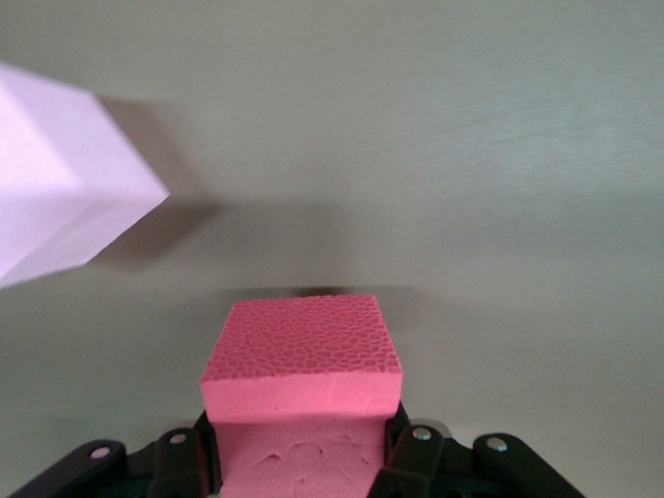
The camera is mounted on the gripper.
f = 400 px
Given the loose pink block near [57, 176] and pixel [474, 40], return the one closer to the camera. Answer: loose pink block near [57, 176]
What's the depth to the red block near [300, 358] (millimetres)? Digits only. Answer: 128
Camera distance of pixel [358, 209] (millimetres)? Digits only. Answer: 197
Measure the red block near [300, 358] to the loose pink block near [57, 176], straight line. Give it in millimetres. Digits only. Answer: 108
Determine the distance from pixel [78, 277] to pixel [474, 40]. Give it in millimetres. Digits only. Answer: 231
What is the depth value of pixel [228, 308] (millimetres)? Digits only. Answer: 210
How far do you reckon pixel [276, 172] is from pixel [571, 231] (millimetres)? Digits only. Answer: 146
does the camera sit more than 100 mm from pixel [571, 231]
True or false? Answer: true
